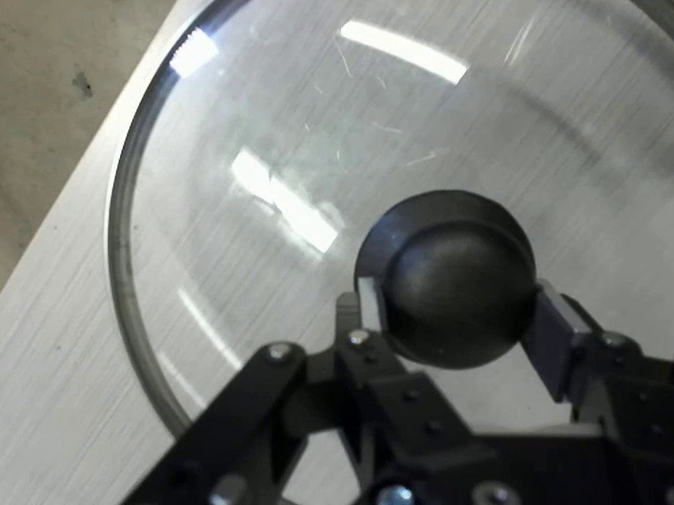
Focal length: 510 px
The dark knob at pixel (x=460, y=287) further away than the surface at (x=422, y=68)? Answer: no
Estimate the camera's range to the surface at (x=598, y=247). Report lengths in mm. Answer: approx. 261 mm
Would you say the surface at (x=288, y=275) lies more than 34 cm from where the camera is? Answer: no
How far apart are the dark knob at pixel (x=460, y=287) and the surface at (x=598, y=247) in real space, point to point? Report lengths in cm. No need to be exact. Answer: approx. 15 cm
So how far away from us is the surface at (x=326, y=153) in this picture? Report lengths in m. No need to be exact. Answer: approx. 0.25 m
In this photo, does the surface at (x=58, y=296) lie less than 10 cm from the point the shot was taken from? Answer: no
